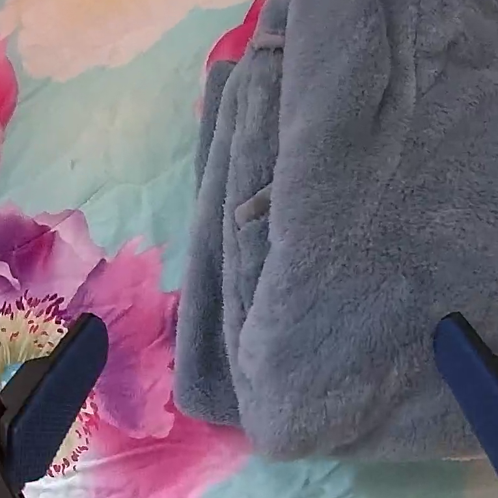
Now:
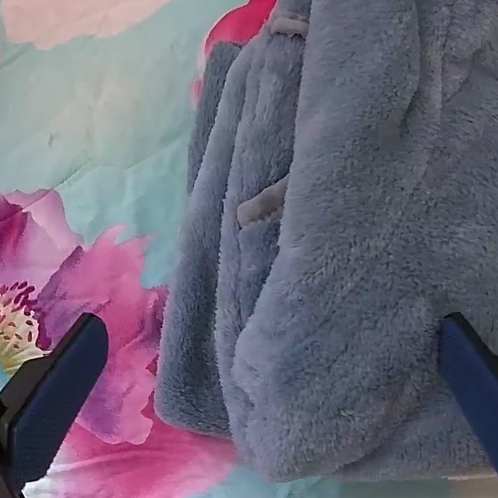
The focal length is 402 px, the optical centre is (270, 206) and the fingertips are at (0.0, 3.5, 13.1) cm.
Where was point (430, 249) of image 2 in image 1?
[409, 234]
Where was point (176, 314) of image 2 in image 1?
[188, 312]
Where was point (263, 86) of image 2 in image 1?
[251, 98]
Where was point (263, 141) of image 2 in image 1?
[253, 148]
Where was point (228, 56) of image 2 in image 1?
[224, 73]
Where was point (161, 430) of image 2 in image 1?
[182, 423]
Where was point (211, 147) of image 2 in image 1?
[212, 158]
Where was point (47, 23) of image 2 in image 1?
[62, 57]
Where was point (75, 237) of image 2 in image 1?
[98, 251]
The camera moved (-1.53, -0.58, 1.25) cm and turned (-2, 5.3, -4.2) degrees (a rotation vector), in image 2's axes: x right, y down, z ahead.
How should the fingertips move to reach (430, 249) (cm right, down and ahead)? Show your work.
Same point in image 1: (409, 234)
Lens distortion: noticeable, but triangulation still works here
Without the rotation = (409, 234) rotated by (2, -5.3, 4.2) degrees = (367, 228)
Shift in x = 367 - 430 = -63 px
Pixels from centre = 367 - 270 = 97 px
Depth = (focal length * move right - pixels from centre * move ahead) / shift = (402 * (-1.53) - 97 * 1.25) / (-63) = (-615.06 - 121.25) / (-63) = -736.31 / (-63) = 11.7 cm
Right of the camera ~ 5.0 cm
Down from the camera ~ 1.3 cm
Offset = (right, down, depth) - fingertips = (5.0, 1.3, 11.7) - (0.0, 3.5, 13.1) = (5.0, -2.2, -1.4) cm
Would closing now pinch that exact spot? no
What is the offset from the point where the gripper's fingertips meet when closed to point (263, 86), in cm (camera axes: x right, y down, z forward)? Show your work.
Same point in image 1: (251, 98)
Lens distortion: small
Without the rotation = (251, 98) rotated by (2, -5.3, 4.2) degrees = (222, 79)
Shift in x = 222 - 263 = -41 px
Pixels from centre = 222 - 270 = -48 px
Depth = (focal length * move right - pixels from centre * move ahead) / shift = (402 * (-1.53) - (-48) * 1.25) / (-41) = (-615.06 - (-60)) / (-41) = -555.06 / (-41) = 13.5 cm
Right of the camera ~ -0.2 cm
Down from the camera ~ -4.2 cm
Offset = (right, down, depth) - fingertips = (-0.2, -4.2, 13.5) - (0.0, 3.5, 13.1) = (-0.2, -7.7, 0.4) cm
Would closing now pinch that exact spot? no
